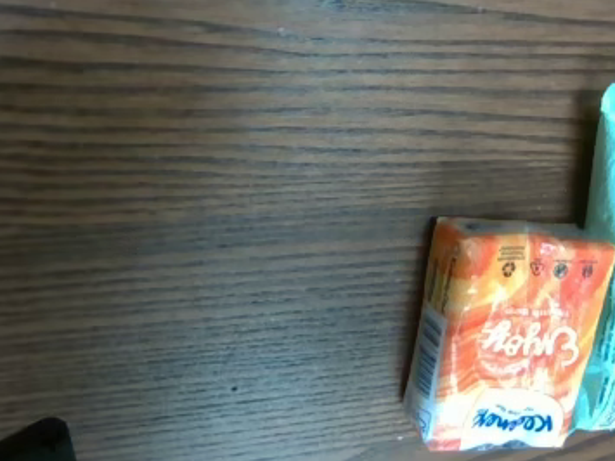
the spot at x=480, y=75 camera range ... 17 centimeters
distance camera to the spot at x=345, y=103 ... 16 centimeters
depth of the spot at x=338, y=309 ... 18 centimeters
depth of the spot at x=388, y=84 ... 16 centimeters
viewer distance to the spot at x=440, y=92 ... 17 centimeters
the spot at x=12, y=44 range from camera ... 15 centimeters
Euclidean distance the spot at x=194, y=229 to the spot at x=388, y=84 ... 7 centimeters
